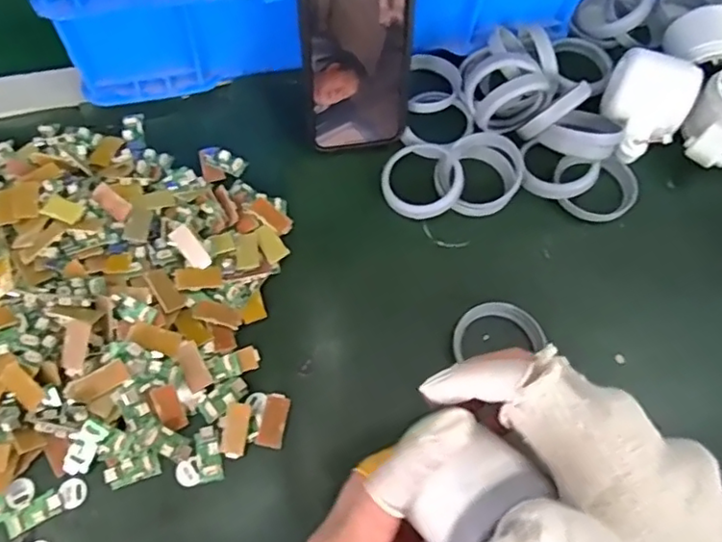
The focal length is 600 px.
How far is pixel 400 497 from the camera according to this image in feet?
0.876

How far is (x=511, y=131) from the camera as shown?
1.553 ft

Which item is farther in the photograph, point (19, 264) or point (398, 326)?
point (398, 326)

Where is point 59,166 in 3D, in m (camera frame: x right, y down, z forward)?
(-0.224, -0.077, 0.425)

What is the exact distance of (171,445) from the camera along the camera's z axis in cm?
36.5

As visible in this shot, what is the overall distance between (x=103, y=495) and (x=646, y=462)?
0.295m

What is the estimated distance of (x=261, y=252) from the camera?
0.417m

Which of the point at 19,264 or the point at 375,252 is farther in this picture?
the point at 375,252

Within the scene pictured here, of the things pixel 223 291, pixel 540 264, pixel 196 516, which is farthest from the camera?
pixel 540 264

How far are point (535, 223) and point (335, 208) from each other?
149 millimetres

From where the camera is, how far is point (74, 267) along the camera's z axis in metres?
0.385

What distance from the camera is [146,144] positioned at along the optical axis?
0.467m

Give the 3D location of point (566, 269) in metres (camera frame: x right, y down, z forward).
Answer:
(0.146, -0.002, 0.447)

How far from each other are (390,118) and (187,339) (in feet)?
0.736

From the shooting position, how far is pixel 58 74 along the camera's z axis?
0.480 metres

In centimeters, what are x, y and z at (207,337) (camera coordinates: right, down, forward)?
(-10.3, 4.4, 39.4)

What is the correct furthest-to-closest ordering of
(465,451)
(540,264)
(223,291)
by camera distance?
(540,264)
(223,291)
(465,451)

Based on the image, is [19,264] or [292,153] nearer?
[19,264]

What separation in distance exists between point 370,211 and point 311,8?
0.492 ft

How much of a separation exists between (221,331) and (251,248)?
6.3 cm

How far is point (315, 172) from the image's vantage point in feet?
1.575

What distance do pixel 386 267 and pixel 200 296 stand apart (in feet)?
0.459

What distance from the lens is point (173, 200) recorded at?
1.411 ft
